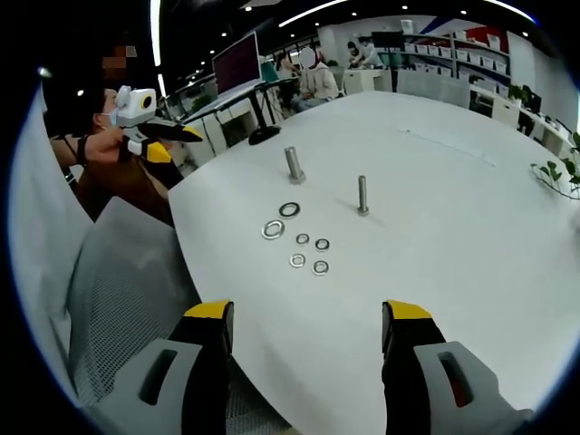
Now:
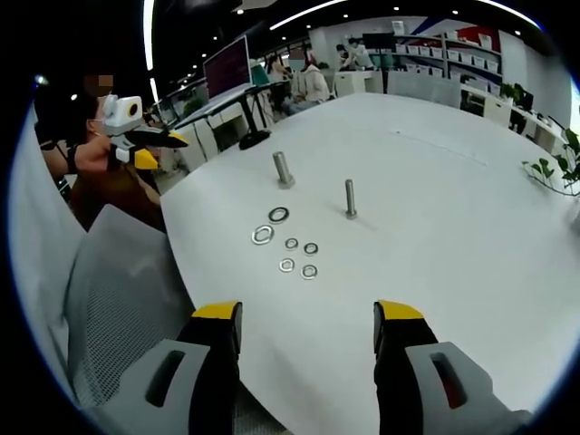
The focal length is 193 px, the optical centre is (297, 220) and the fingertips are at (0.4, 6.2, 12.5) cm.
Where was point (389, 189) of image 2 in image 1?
[400, 187]
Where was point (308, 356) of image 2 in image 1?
[316, 354]
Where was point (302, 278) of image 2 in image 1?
[313, 274]
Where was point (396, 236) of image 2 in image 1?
[406, 234]
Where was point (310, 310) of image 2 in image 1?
[320, 307]
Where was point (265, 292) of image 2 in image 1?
[275, 287]
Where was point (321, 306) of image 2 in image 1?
[331, 303]
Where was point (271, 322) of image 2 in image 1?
[279, 318]
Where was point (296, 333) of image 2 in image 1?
[305, 330]
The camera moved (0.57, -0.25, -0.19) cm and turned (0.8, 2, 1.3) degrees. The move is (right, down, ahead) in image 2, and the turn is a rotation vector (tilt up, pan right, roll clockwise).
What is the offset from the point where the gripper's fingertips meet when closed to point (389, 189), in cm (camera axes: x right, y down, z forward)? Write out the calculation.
Match in image 1: (400, 187)
Lens distortion: too large to triangulate
Depth: about 29.1 cm
Right of the camera: about 15.3 cm
Down from the camera: about -5.1 cm
Offset = (right, down, depth) - fingertips = (15.3, -5.1, 29.1) - (0.4, 6.2, 12.5) = (14.9, -11.3, 16.6) cm
Between the fingers? no
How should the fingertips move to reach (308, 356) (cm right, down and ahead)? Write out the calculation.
Match in image 1: (316, 354)
Lens distortion: too large to triangulate
Depth: about 15.5 cm
Right of the camera: about 1.1 cm
Down from the camera: about 13.4 cm
Offset = (right, down, depth) - fingertips = (1.1, 13.4, 15.5) - (0.4, 6.2, 12.5) = (0.7, 7.2, 3.0) cm
Between the fingers? no
